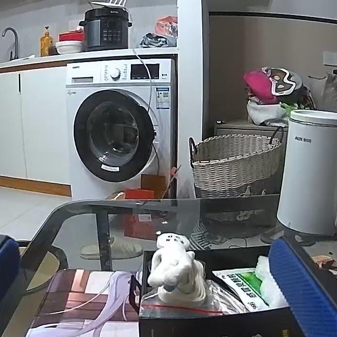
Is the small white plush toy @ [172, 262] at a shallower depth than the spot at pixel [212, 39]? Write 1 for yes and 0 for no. 1
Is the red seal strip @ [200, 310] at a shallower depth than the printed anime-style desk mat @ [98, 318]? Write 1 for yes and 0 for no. 1
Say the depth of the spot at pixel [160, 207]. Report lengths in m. 0.702 metres
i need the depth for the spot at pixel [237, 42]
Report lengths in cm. 184.8 centimetres
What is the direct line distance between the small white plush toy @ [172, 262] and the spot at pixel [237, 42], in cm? 189.4 centimetres
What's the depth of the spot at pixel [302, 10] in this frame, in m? 1.704 metres
